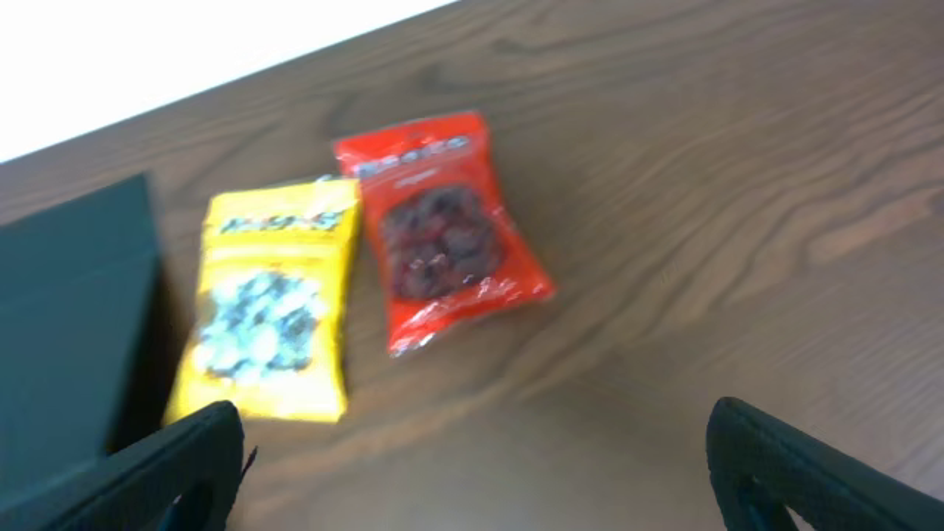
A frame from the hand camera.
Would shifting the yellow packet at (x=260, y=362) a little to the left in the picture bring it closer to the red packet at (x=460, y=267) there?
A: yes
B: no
B
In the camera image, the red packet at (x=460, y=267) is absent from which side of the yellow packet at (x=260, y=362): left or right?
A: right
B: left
B
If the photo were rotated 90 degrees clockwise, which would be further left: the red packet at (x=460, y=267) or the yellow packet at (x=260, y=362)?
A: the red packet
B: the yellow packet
B
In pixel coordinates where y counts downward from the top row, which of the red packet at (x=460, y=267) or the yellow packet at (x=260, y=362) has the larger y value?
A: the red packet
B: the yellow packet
B
